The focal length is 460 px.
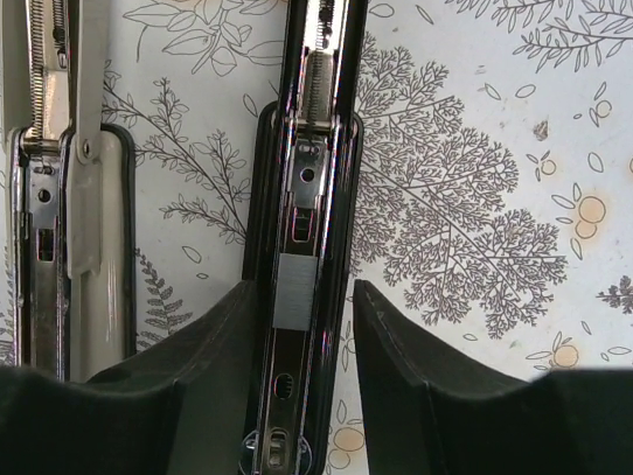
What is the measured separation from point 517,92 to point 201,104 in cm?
11.5

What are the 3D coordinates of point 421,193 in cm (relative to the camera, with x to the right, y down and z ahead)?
(3.9, -1.7, 17.2)

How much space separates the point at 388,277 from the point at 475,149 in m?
0.058

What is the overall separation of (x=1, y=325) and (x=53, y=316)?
48 mm

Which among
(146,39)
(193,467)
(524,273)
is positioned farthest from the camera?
(524,273)

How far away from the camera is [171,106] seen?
0.535ft

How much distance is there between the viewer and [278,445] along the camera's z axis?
15.8cm

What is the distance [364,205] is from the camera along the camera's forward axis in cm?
17.2

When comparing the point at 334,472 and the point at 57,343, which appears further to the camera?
the point at 334,472

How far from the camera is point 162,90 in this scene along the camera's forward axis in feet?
0.532

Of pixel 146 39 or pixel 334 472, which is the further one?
pixel 334 472

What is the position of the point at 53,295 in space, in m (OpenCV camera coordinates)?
(-0.085, 0.019, 0.146)

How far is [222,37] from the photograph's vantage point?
0.524 ft

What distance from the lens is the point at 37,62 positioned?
0.135m

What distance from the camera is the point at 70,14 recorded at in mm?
135

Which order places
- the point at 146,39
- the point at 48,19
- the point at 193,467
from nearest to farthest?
1. the point at 193,467
2. the point at 48,19
3. the point at 146,39

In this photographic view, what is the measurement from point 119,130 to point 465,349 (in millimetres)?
155

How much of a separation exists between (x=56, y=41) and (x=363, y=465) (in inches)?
7.58

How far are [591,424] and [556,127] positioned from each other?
0.164m

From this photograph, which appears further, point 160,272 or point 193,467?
point 160,272

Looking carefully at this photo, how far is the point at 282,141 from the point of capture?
138 mm

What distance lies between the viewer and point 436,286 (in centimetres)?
17.9

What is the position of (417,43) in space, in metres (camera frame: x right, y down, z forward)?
(0.036, -0.069, 0.162)
